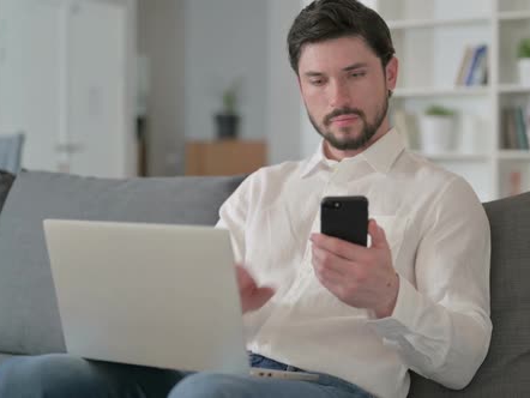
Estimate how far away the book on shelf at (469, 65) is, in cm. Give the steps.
Edges: (470, 45), (470, 86)
Actual span ≈ 19.3 cm
Span in the image = 86 − 45 = 41 px
Focal length ≈ 970 px
Distance = focal length × actual span / span in the image = 970 × 19.3 / 41 = 456.6 cm
